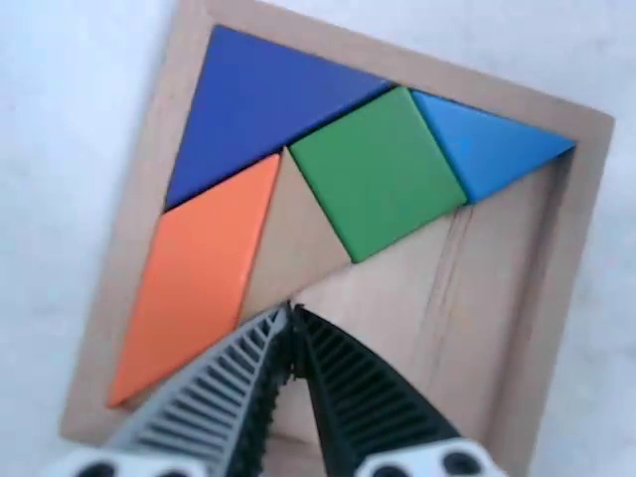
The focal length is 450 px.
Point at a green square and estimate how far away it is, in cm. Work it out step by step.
Pixel: (377, 174)
Edges: (346, 115), (412, 232)
Span in the image = √((412 - 346)² + (232 - 115)²) = 134 px
Actual span ≈ 3.6 cm
Distance = focal length · actual span / span in the image = 450 · 3.6 / 134 = 12.1 cm
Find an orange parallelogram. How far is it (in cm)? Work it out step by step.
Pixel: (194, 282)
Edges: (145, 266), (245, 293)
Span in the image = √((245 - 145)² + (293 - 266)²) = 104 px
Actual span ≈ 2.7 cm
Distance = focal length · actual span / span in the image = 450 · 2.7 / 104 = 11.7 cm
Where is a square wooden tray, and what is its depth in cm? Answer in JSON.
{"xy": [578, 248], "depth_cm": 13.1}
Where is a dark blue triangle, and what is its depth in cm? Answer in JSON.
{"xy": [258, 105], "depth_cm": 11.7}
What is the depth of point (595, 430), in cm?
12.7
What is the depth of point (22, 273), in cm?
12.2
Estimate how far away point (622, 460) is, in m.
0.126
